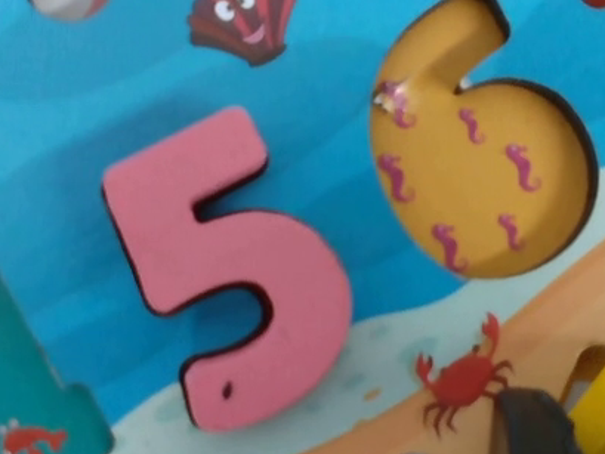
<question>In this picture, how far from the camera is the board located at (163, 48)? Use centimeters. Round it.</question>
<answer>approx. 12 cm</answer>
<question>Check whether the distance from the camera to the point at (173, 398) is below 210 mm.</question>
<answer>yep</answer>
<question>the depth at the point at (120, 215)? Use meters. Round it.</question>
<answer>approx. 0.11 m</answer>
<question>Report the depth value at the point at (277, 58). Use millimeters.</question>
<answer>approx. 120 mm</answer>
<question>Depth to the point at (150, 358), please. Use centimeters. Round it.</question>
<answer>approx. 12 cm</answer>
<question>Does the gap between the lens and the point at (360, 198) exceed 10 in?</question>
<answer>nope</answer>
